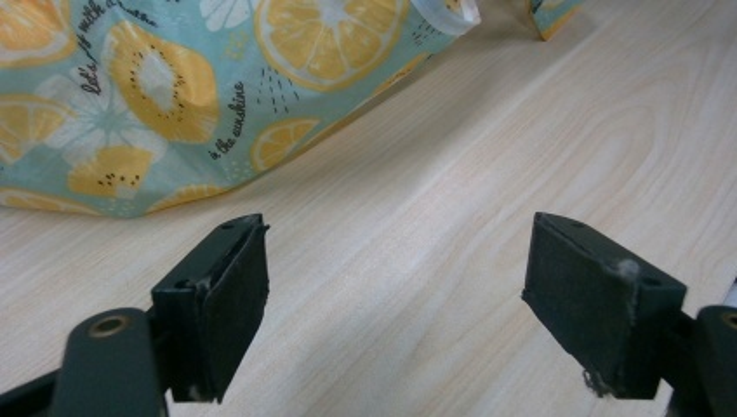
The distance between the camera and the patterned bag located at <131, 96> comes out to 13.7 cm.
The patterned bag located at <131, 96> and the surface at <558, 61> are 21.4 cm apart.
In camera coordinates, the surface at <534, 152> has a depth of 17.7 cm.
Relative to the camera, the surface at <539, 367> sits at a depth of 12.7 cm.
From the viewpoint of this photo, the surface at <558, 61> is 21.3 cm away.
